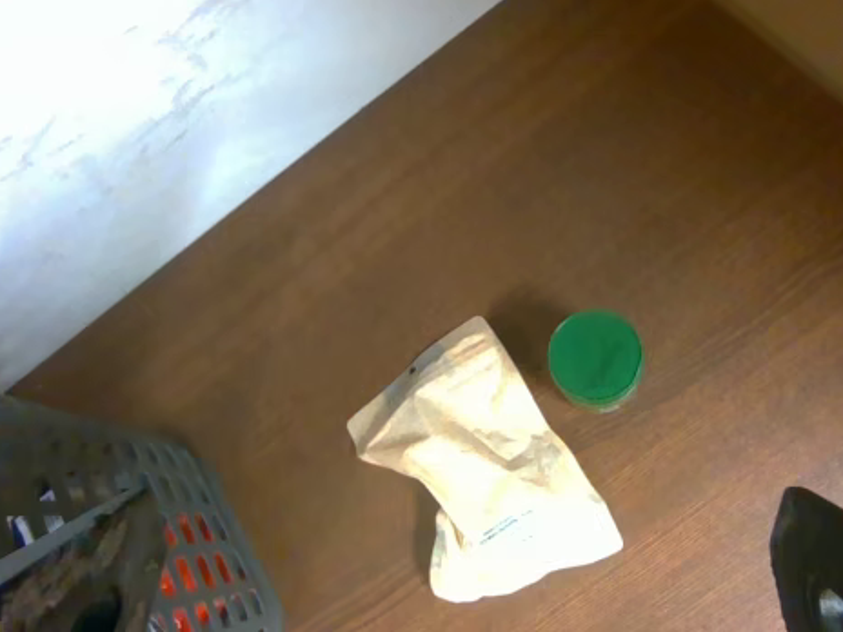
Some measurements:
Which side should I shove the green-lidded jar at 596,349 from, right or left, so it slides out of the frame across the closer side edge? left
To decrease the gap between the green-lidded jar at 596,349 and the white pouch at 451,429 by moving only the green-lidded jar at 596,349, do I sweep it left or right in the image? left
